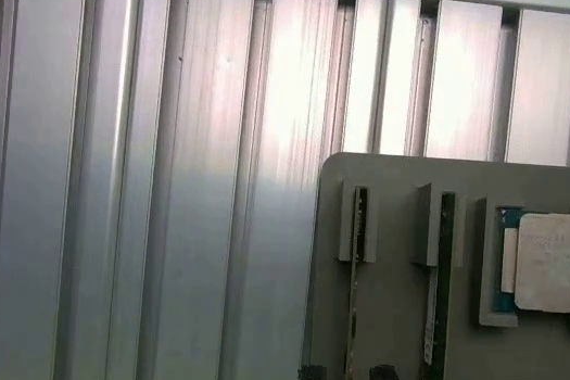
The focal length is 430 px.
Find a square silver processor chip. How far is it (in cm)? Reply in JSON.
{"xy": [559, 269], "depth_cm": 18.7}
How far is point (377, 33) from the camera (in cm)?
20.6
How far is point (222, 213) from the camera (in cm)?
20.5
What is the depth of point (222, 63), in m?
0.20
